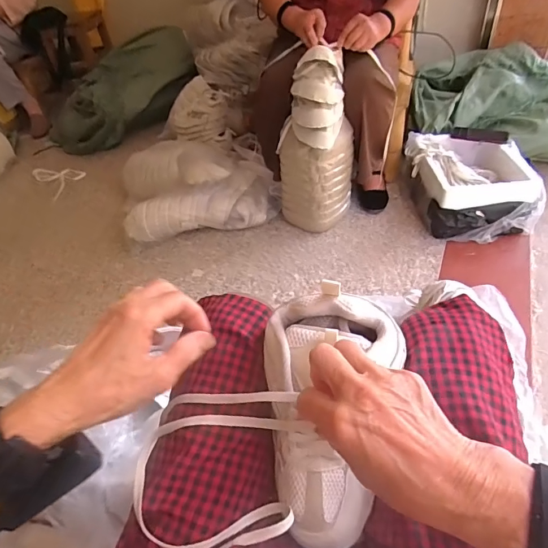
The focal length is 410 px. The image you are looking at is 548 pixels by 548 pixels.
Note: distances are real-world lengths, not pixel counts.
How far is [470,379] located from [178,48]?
2056 millimetres

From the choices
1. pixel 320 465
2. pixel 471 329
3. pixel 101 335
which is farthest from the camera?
pixel 471 329

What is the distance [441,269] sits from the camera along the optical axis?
1.095 m

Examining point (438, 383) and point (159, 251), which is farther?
point (159, 251)

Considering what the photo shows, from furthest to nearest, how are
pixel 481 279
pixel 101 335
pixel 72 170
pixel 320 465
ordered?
pixel 72 170, pixel 481 279, pixel 320 465, pixel 101 335

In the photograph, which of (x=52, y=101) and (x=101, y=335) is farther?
(x=52, y=101)

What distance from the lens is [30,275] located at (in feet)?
4.048

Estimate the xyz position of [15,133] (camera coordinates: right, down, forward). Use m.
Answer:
(-1.254, -0.684, 2.004)

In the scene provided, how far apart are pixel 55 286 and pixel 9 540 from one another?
2.272ft

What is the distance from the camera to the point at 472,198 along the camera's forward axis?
42.93 inches

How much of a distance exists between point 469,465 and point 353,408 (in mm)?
73

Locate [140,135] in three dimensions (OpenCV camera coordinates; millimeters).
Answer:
(-601, -623, 1856)

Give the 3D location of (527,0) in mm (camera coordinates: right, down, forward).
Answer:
(927, -999, 1508)

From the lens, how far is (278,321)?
369 mm

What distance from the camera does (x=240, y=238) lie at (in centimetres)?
127.4

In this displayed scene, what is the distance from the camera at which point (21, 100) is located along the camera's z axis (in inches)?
77.94

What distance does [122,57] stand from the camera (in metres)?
1.978

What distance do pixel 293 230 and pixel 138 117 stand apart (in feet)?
3.317

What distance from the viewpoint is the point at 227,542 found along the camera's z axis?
0.324 m

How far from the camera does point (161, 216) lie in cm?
122.2

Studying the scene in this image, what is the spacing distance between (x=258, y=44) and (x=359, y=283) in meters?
1.055

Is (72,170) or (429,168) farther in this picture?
(72,170)

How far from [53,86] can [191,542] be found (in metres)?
2.372
